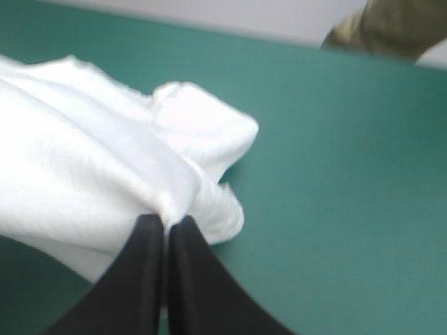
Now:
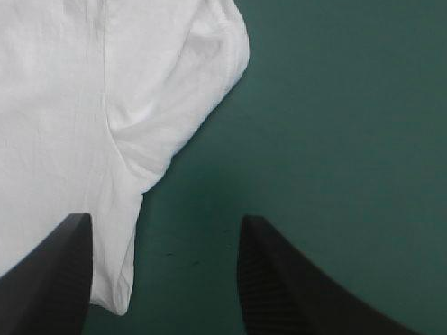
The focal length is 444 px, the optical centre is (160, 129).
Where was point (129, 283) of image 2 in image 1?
out of view
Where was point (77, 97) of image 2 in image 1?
out of view
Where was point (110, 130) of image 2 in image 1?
out of view
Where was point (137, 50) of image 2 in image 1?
out of view
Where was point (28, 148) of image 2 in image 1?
out of view
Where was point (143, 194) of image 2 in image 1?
out of view
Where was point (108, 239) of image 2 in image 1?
out of view
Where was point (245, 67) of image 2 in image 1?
out of view
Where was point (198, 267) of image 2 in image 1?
out of view
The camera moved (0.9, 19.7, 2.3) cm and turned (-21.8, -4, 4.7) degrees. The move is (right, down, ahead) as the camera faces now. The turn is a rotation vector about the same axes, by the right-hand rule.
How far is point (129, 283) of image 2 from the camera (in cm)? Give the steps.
In image 1: out of view, so can't triangulate
Depth by eye ~ 31.3 cm
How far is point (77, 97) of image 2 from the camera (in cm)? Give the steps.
In image 1: out of view, so can't triangulate
Depth by eye ~ 32.3 cm
